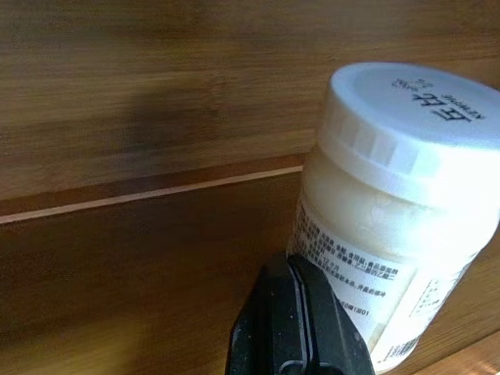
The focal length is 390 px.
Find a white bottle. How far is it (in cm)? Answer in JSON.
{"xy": [423, 152], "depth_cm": 8.0}
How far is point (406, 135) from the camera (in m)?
0.08
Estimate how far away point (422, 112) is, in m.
0.08
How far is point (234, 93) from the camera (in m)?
0.21
